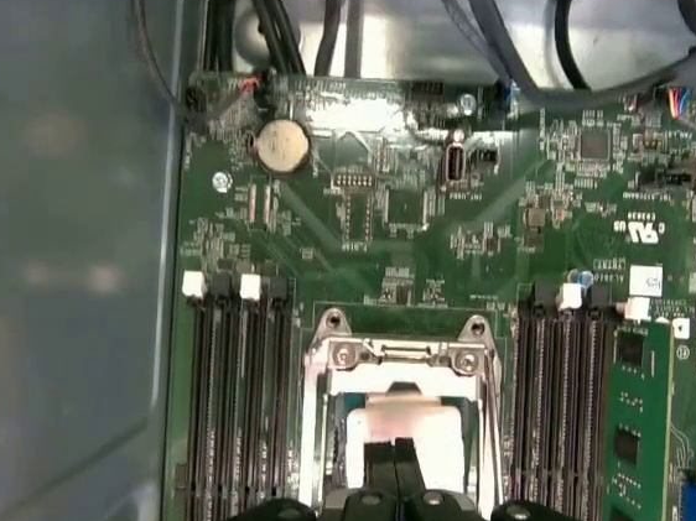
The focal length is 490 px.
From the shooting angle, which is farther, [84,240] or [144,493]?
[144,493]

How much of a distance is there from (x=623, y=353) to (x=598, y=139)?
0.08 m

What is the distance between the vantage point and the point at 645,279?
0.19 metres

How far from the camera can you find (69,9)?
4.83 inches

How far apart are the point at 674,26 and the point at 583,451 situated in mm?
182

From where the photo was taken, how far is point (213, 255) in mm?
193

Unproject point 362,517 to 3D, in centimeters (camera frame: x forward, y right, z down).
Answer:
(9.8, 0.3, 5.2)

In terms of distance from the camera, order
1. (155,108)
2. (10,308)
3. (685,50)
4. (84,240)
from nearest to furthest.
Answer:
1. (10,308)
2. (84,240)
3. (155,108)
4. (685,50)

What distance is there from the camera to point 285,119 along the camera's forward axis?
189 mm

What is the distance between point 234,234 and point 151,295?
0.04 meters

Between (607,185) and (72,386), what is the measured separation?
196 mm

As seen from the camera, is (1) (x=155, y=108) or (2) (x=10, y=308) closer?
(2) (x=10, y=308)

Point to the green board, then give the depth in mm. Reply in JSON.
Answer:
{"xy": [379, 235], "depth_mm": 192}

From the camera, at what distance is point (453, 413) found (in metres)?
0.18

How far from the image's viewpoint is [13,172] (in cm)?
10.4

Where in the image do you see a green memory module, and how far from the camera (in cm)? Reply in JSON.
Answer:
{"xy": [639, 420], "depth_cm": 16.5}

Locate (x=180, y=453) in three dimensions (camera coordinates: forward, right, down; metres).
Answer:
(0.189, -0.064, 0.074)

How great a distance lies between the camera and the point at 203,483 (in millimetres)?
188

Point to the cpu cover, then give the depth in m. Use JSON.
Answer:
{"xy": [396, 355], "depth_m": 0.184}

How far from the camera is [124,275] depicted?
6.22 inches

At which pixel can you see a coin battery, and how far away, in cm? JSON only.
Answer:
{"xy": [281, 145], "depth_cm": 18.8}
